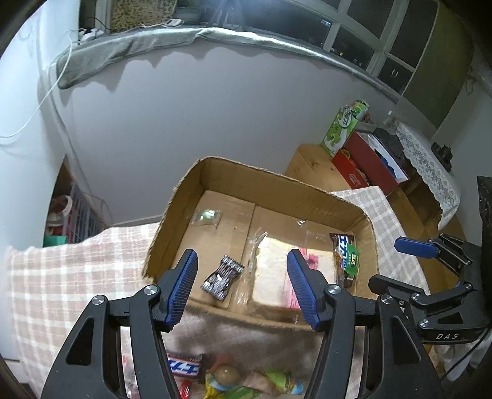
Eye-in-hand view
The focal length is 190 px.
<question>Which is closer to the camera if you compare the wooden side table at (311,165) and the wrapped bread loaf?</question>
<answer>The wrapped bread loaf is the nearer one.</answer>
<question>the small dark candy wrapper how wide</question>
<answer>I'd put it at 0.9 inches.</answer>
<question>Checking: how far is the small dark candy wrapper at (223,276) from the green box at (343,125)?</question>
<answer>Approximately 32.5 inches.</answer>
